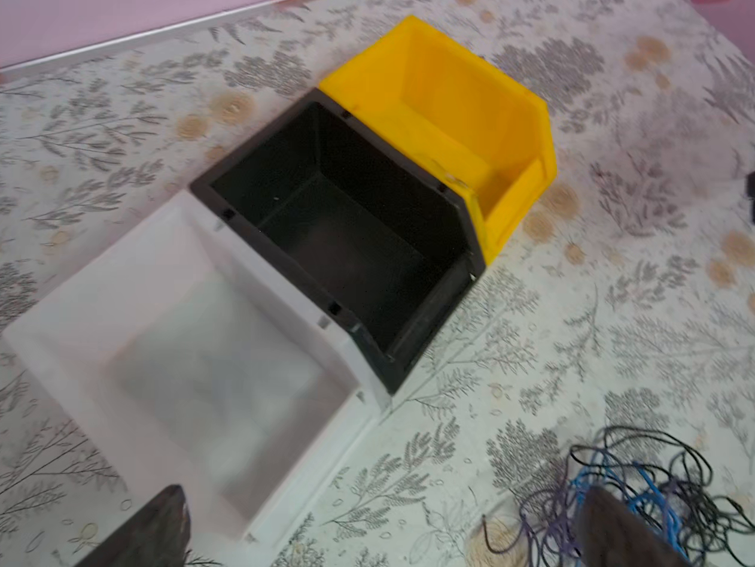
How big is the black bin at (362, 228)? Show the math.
Real size: about 18.1 cm
Opposite edges: (262, 129), (447, 317)
Size in pixels = sqrt((447 - 262)^2 + (317 - 129)^2) = 264 px
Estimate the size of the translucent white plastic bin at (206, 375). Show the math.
Real size: about 18.2 cm
Opposite edges: (79, 271), (322, 486)
Size in pixels = sqrt((322 - 79)^2 + (486 - 271)^2) = 324 px
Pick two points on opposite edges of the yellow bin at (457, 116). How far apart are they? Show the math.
Real size: about 18.3 cm
Opposite edges: (380, 40), (534, 202)
Size in pixels = sqrt((534 - 380)^2 + (202 - 40)^2) = 224 px
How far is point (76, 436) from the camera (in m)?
0.266
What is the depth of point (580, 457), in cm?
29.7
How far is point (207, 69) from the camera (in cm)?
40.3
